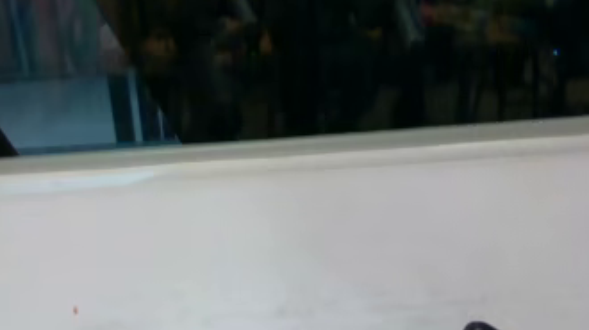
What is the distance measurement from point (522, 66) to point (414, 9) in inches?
6.17

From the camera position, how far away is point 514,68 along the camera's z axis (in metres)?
0.74

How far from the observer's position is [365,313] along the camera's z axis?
80.4 cm

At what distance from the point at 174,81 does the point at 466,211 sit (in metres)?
0.40

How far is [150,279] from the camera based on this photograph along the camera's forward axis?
746 mm

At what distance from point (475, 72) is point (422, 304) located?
312mm

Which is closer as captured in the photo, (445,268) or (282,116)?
(282,116)

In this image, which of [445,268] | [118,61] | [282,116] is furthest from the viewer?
[445,268]

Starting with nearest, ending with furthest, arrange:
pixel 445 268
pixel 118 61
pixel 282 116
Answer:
1. pixel 118 61
2. pixel 282 116
3. pixel 445 268

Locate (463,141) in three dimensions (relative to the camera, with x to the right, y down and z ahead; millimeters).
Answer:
(200, -29, 736)

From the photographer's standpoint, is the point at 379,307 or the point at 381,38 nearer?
the point at 381,38

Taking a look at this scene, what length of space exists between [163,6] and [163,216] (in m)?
0.26

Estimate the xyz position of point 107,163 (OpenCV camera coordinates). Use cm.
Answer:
(-23.1, -0.2, 69.2)

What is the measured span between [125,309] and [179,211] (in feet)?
0.55

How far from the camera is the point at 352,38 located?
0.70m

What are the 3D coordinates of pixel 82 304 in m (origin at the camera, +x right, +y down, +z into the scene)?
(-0.285, 0.187, 0.751)

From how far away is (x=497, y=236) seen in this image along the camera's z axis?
2.569 feet

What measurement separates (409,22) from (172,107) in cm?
30.1

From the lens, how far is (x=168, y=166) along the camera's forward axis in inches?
27.10

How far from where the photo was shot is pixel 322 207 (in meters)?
0.73

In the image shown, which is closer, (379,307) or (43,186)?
(43,186)

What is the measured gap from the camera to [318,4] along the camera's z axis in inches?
26.64

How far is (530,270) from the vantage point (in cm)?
81.1
